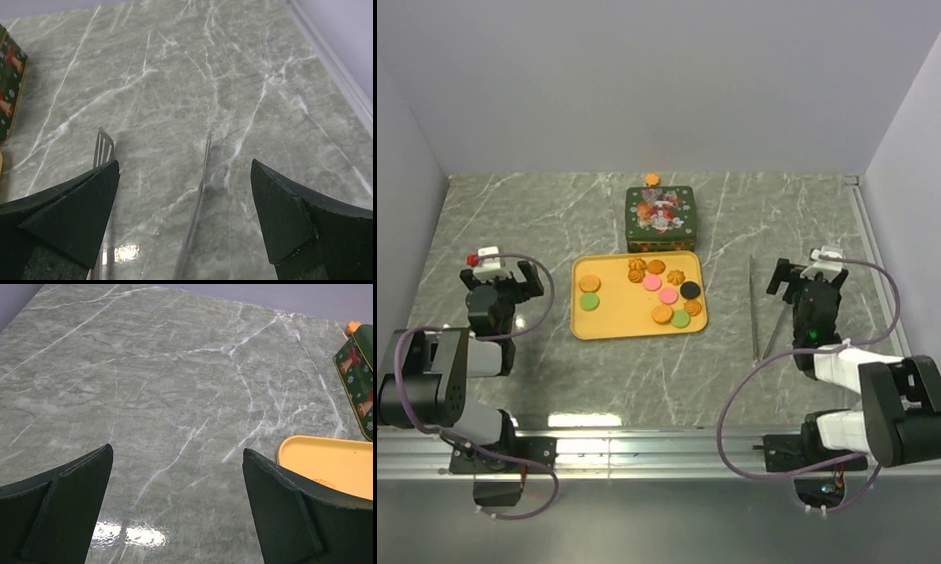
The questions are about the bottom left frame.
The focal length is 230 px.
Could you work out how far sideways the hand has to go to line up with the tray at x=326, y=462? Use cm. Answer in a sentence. Measured sideways from the fingers, the position of the tray at x=326, y=462 is 16.7 cm to the right.
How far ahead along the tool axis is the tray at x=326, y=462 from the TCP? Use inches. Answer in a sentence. Counting only the direction the gripper points, the tray at x=326, y=462 is ahead of the jaw tips by 2.1 in.
